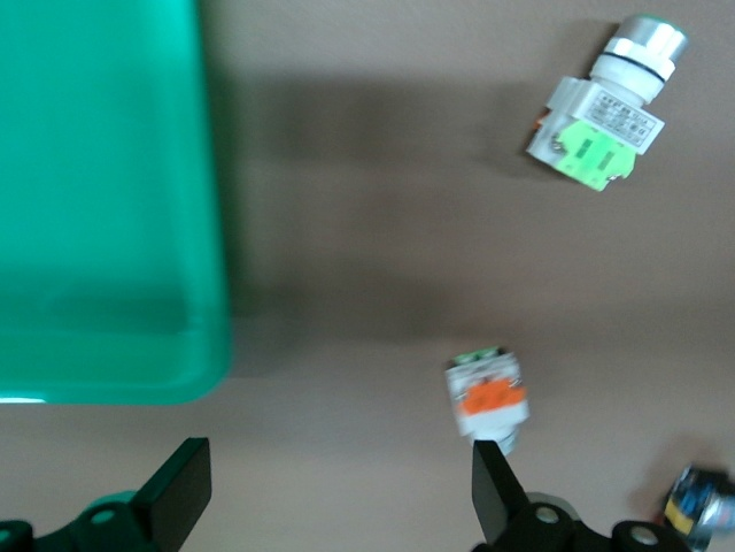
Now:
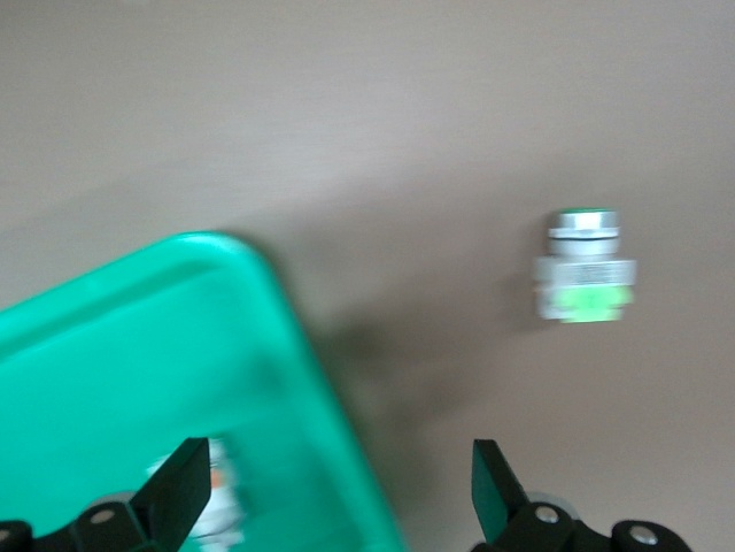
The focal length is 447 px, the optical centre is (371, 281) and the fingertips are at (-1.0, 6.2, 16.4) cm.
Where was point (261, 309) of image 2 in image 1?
out of view
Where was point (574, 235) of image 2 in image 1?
[636, 56]
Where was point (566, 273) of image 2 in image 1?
[600, 102]
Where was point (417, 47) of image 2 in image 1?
out of view
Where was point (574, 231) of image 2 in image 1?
[639, 51]
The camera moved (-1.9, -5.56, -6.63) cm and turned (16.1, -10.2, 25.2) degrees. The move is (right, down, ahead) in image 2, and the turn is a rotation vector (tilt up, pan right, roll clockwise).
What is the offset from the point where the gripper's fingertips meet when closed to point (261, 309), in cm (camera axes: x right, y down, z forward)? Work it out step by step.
In image 1: out of view, so can't triangulate
Depth by eye ≈ 23.5 cm
Right of the camera = (x − centre x) × depth ÷ focal length = (261 − 371) × 23.5 ÷ 447 = -5.8 cm
Down from the camera = (y − centre y) × depth ÷ focal length = (309 − 281) × 23.5 ÷ 447 = 1.5 cm
Offset = (right, down, depth) − fingertips = (-5.8, 1.5, 23.5) − (-1.0, 6.2, 16.4) = (-4.8, -4.7, 7.1) cm
Between the fingers? no
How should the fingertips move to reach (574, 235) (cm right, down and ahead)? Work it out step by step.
In image 1: (636, 56)
Lens distortion: small
Corrected for the turn = (636, 56) rotated by (-16.1, 10.2, -25.2) degrees = (612, 78)
Shift in y = 78 − 235 = -157 px
Pixels from centre = 78 − 281 = -203 px
Depth = (focal length × move down − pixels from centre × move ahead) ÷ shift = (447 × (-5.56) − (-203) × (-6.63)) ÷ (-157) = (-2485.32 − 1345.89) ÷ (-157) = -3831.21 ÷ (-157) = 24.4 cm
Right of the camera ≈ 11.3 cm
Down from the camera ≈ -2.5 cm
Offset = (right, down, depth) − fingertips = (11.3, -2.5, 24.4) − (-1.0, 6.2, 16.4) = (12.3, -8.7, 8.0) cm
Between the fingers? no
